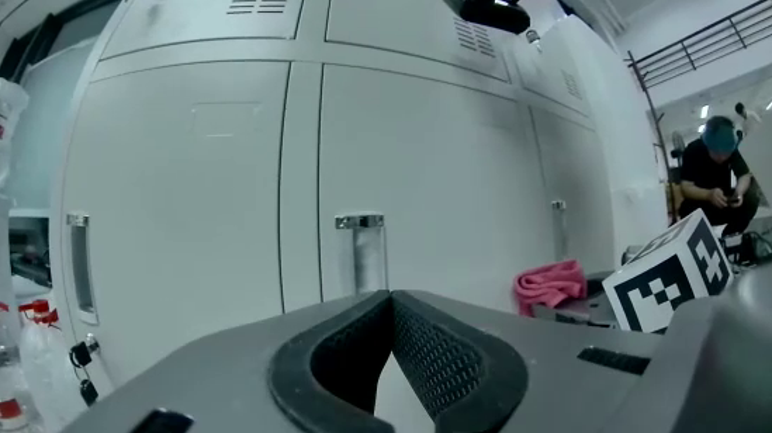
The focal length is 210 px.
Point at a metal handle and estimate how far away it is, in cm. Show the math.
Position in the image: (366, 252)
Endpoints: (342, 254), (386, 251)
Apparent span = √((386 − 342)² + (254 − 251)²) = 44 px
Physical span ≈ 3.6 cm
Distance = focal length × physical span ÷ apparent span = 210 × 3.6 ÷ 44 = 17.2 cm
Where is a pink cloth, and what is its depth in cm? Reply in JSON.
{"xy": [528, 287], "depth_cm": 20.3}
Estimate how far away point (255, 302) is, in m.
0.13
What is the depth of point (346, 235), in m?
0.17
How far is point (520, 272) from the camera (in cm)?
21.8
